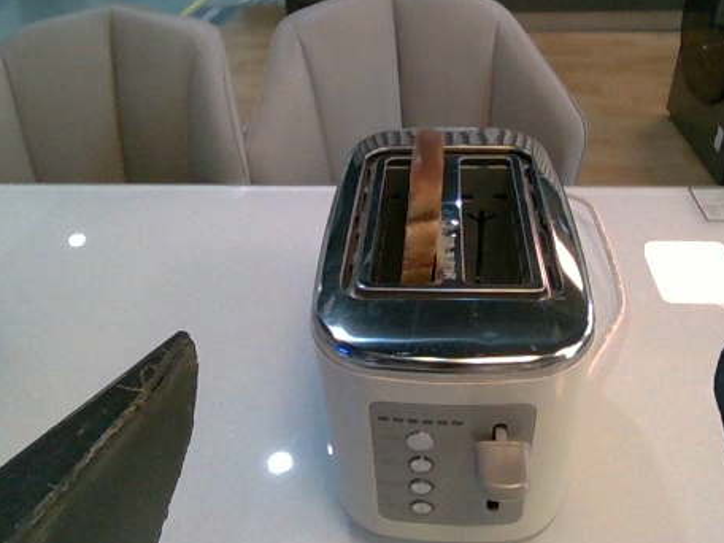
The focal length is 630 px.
Please tell me how far I should go up or down in the gripper's own frame to center on the lever at x=500, y=458. In cm, please.
Shift 20.2 centimeters down to line up.
The toaster at x=454, y=373, left of the hand or right of it?
right
How distant is the bread at x=429, y=154 from the gripper fingertips? In cm, please.
Looks like 30.5 centimeters.
Is the lever at x=500, y=458 left or right of the gripper, and by how much? In cm, please.
It's 4.2 centimeters right.
From the end effector's own viewpoint, up or down to point at the toaster at x=454, y=373?
Go down.
how far do the fingers have to go forward to get to the toaster at x=454, y=373
In cm, please.
15.0 centimeters forward.
